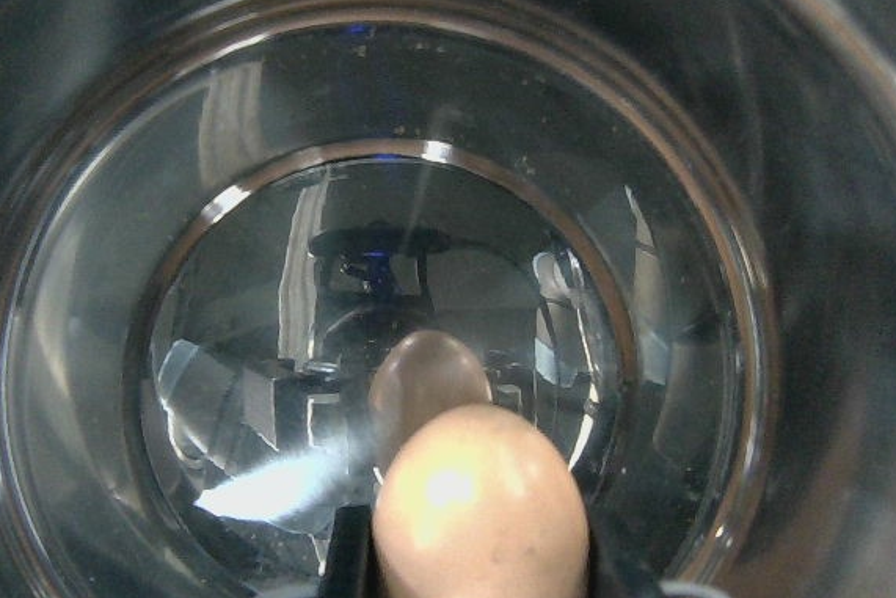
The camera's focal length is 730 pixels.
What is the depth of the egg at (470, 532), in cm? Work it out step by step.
True size ≈ 4.1 cm
Edges: (374, 532), (587, 532)
Size in pixels = 587 − 374 = 213 px
Distance from the camera = focal length × true size / size in pixels = 730 × 4.1 / 213 = 14.1 cm
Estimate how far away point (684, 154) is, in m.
0.178
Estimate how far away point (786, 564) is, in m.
0.179
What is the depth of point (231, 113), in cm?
18.1
